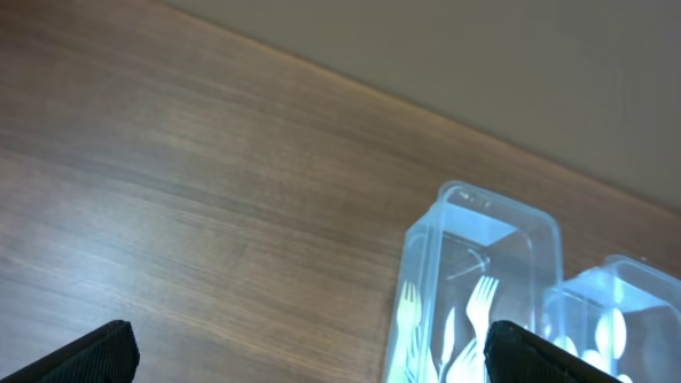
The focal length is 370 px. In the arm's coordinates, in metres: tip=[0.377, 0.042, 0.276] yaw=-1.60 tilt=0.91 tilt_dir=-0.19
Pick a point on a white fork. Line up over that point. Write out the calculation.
White fork: pixel (483, 294)
Spot straight below the gripper: (248, 369)
Offset right in the image ~ 0.265 m
Offset up in the image ~ 0.086 m
Image right, in the arm's axes = (cos(yaw), sin(yaw)) = (cos(-1.60), sin(-1.60)) = (-0.029, -1.000)
Image up, in the arm's axes = (-sin(yaw), cos(yaw)) = (1.000, -0.029)
Move = offset right * image right + offset up * image up = 0.265 * (-0.029, -1.000) + 0.086 * (1.000, -0.029) = (0.078, -0.267) m
Target = tip + move = (0.377, 0.042) + (0.078, -0.267) = (0.455, -0.225) m
Distance to move = sqrt(0.078**2 + (-0.267)**2) = 0.278 m
Lined up before moving (within 0.02 m)? 0.278 >= 0.02, so no
